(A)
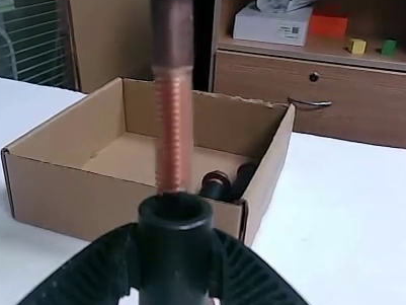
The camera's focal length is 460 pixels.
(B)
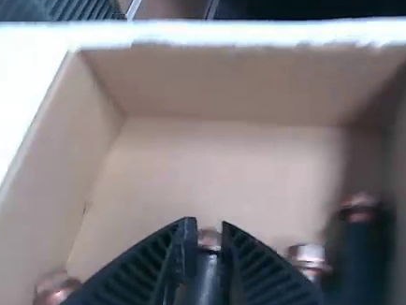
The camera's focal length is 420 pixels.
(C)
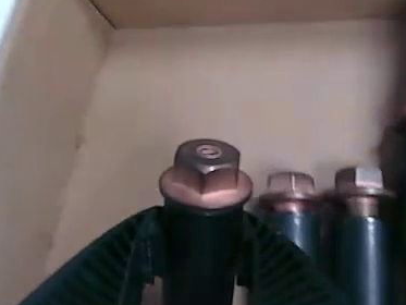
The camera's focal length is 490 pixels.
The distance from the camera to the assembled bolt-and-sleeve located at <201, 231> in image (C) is 4.4 inches.
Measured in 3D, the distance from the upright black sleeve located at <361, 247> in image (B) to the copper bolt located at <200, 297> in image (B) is 2.5 inches.
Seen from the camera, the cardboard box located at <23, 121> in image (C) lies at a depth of 7.1 inches.
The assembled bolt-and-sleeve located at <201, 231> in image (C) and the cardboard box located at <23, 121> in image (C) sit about 3.9 inches from each other.
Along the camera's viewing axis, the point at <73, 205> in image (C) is 7.8 inches out.
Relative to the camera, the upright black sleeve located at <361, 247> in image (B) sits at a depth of 5.9 inches.
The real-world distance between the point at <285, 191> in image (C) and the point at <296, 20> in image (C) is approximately 3.1 inches.
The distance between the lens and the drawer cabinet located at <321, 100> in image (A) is 44.9 inches.
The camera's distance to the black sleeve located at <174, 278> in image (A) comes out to 4.7 inches.
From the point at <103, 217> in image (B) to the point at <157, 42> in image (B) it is 3.5 inches.
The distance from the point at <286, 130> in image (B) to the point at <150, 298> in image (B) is 5.2 inches.
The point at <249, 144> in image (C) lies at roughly 7.3 inches from the camera.
